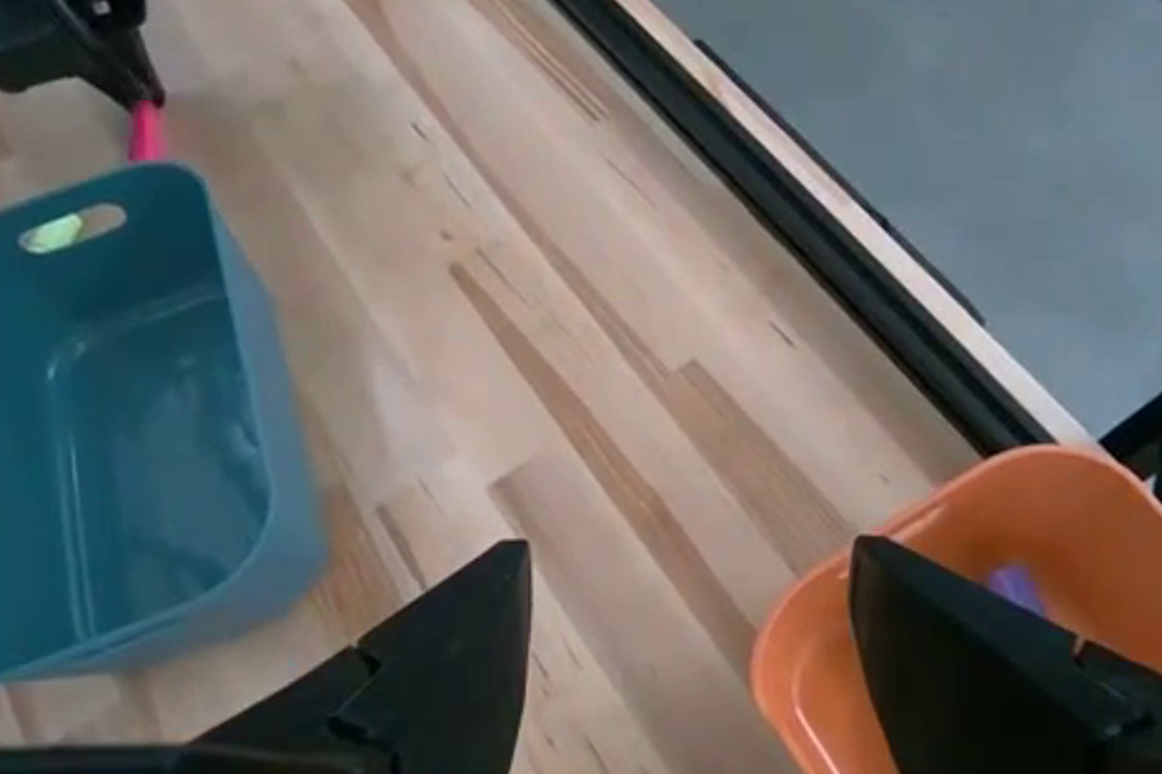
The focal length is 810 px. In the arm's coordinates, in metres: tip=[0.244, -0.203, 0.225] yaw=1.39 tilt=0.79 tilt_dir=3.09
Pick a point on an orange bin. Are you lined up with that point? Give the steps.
Orange bin: at (1045, 509)
Going straight down, the gripper lands at: (724, 718)
Gap right in the image ≈ 0.118 m
Gap up in the image ≈ 0.066 m
Image right, in the arm's axes = (cos(yaw), sin(yaw)) = (cos(1.39), sin(1.39)) = (0.180, 0.984)
Image up, in the arm's axes = (-sin(yaw), cos(yaw)) = (-0.984, 0.180)
Move = gap right · image right + gap up · image up = 0.118 · (0.180, 0.984) + 0.066 · (-0.984, 0.180) = (-0.044, 0.128) m
Target = tip + move = (0.244, -0.203) + (-0.044, 0.128) = (0.200, -0.075) m
Distance to move = √((-0.044)² + 0.128²) = 0.135 m
Lined up (within 0.02 m)? 0.135 ≥ 0.02, so no
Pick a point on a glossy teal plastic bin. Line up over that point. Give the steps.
Glossy teal plastic bin: at (138, 504)
Going straight down, the gripper lands at: (724, 718)
Gap right in the image ≈ -0.269 m
Gap up in the image ≈ 0.095 m
Image right, in the arm's axes = (cos(yaw), sin(yaw)) = (cos(1.39), sin(1.39)) = (0.180, 0.984)
Image up, in the arm's axes = (-sin(yaw), cos(yaw)) = (-0.984, 0.180)
Move = gap right · image right + gap up · image up = -0.269 · (0.180, 0.984) + 0.095 · (-0.984, 0.180) = (-0.142, -0.248) m
Target = tip + move = (0.244, -0.203) + (-0.142, -0.248) = (0.102, -0.451) m
Distance to move = √((-0.142)² + (-0.248)²) = 0.286 m
Lined up before moving (within 0.02 m)? 0.286 ≥ 0.02, so no
